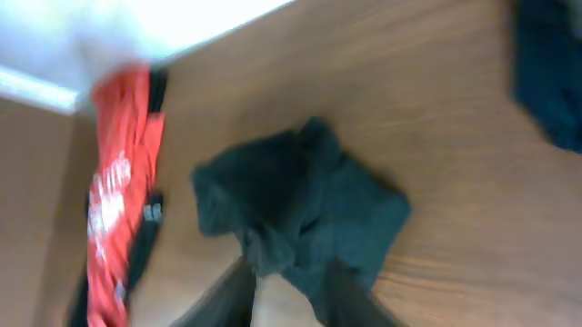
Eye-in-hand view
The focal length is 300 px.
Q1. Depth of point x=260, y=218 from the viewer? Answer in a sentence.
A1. Point x=260, y=218 appears at a camera distance of 31 cm.

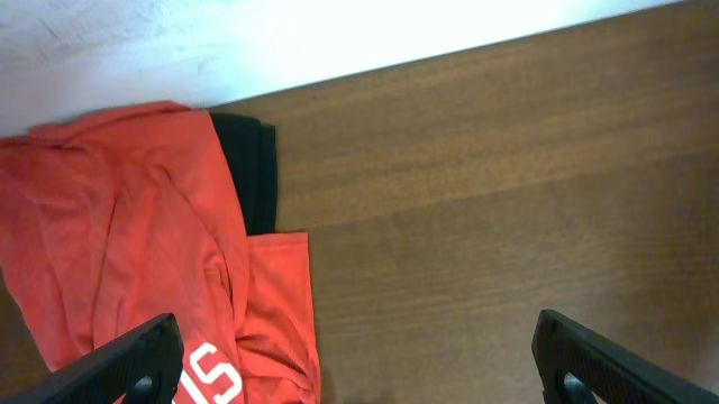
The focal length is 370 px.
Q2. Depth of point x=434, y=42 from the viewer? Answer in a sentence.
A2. Point x=434, y=42 appears at a camera distance of 35 cm.

